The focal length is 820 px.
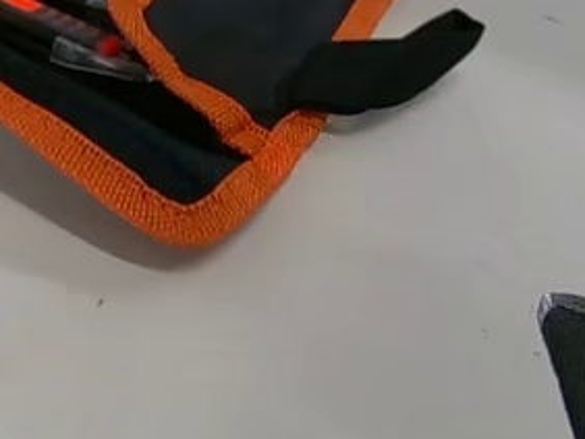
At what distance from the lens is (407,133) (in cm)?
22.2

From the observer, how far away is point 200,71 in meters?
0.197

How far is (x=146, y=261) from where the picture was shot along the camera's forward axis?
0.180m

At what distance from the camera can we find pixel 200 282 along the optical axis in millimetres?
178

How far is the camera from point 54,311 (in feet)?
0.551

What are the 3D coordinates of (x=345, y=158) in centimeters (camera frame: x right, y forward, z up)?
(1.3, 21.3, 1.6)

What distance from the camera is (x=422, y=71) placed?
212 millimetres

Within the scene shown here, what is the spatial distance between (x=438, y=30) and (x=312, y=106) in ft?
0.133

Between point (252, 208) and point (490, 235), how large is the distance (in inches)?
2.36

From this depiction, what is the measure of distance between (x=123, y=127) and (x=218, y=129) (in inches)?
0.89

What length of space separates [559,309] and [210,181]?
0.287 ft

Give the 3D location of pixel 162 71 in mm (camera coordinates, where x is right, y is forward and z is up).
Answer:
(-31, 192, 35)

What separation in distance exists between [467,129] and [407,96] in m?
0.024

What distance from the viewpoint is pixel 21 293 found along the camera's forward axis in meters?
0.170

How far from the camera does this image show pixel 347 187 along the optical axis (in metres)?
0.205

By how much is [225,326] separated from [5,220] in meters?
0.057

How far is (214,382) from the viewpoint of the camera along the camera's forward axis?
0.160m

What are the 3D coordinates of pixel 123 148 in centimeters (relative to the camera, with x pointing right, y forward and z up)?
(-3.6, 17.0, 1.5)
